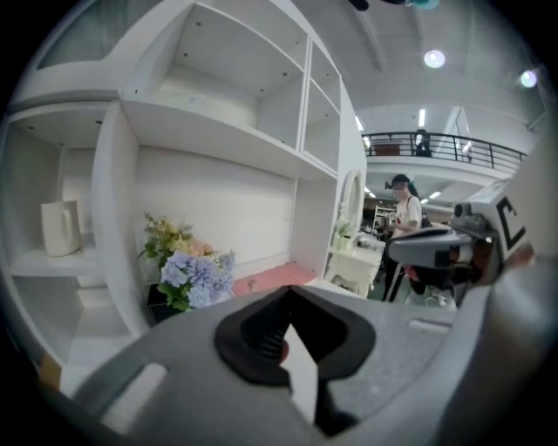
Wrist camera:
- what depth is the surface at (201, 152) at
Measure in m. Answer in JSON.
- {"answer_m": 0.356}
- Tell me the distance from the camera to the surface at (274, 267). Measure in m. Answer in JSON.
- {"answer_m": 0.741}
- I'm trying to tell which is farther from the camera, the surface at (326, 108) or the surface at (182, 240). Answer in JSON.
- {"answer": "surface at (326, 108)"}
